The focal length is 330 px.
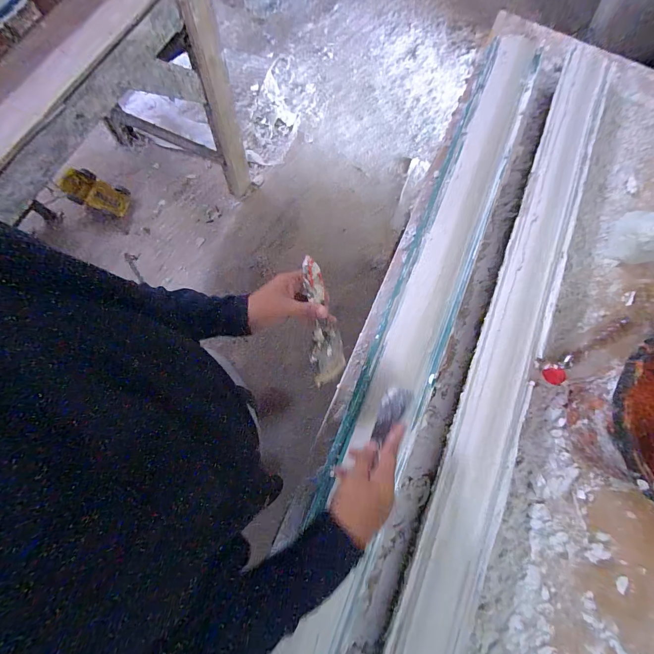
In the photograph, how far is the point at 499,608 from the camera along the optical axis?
47.8cm

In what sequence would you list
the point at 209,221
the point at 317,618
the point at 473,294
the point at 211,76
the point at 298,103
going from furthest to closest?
the point at 298,103 > the point at 209,221 > the point at 211,76 > the point at 473,294 > the point at 317,618

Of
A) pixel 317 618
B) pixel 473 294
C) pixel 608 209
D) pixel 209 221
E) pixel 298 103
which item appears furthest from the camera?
pixel 298 103

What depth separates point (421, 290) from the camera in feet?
1.81

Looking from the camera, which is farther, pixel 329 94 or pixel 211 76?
pixel 329 94

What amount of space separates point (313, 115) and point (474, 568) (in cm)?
191.0

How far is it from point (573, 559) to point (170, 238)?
167.7 centimetres

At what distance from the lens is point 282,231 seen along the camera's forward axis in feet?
4.98

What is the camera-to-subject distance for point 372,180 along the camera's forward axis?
1646 mm

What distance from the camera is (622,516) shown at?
0.53 meters

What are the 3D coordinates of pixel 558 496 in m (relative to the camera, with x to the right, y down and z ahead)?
(0.366, 0.269, 0.522)

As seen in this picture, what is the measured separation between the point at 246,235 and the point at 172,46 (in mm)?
701

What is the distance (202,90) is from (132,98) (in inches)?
35.20

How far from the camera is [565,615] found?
48.0 cm

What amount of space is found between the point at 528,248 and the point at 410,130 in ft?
4.82

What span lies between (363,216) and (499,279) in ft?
3.61

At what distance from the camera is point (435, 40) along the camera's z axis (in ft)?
6.21

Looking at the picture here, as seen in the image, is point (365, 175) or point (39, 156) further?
point (365, 175)

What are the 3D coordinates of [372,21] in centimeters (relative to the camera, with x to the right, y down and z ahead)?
(26.3, -175.5, 189.2)

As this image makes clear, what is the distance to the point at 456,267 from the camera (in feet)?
1.85

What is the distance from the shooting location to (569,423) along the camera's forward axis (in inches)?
21.46

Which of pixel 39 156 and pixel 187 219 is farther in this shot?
pixel 187 219

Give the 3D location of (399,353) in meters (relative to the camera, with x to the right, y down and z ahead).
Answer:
(0.113, 0.042, 0.516)
